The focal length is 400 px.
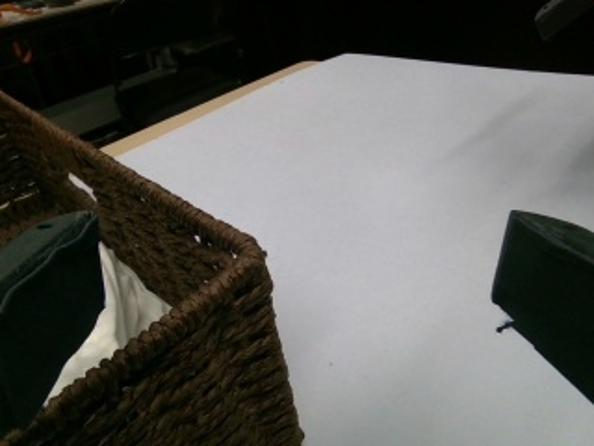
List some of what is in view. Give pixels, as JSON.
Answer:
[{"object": "cloth", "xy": [112, 305]}]

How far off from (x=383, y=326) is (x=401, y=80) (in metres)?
0.449

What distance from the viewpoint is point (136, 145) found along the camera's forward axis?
50.6cm

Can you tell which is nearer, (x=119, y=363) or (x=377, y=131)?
(x=119, y=363)

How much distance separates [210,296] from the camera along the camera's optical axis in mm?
120

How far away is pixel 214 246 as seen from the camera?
0.147m

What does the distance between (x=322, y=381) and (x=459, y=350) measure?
0.078 metres

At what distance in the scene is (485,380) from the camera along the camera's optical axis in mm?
212

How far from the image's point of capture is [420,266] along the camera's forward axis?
0.927ft

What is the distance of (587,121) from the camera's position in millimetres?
434

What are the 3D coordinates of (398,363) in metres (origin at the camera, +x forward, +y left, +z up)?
(0.223, -0.055, -0.076)

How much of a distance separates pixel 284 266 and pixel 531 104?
37.6 cm

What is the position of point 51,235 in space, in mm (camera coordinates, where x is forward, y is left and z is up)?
(77, 49, -2)

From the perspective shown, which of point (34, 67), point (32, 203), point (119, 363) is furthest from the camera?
point (34, 67)

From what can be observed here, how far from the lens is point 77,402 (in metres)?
0.085

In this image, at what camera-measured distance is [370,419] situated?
199 millimetres

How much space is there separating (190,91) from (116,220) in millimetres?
1152

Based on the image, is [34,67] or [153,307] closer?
[153,307]
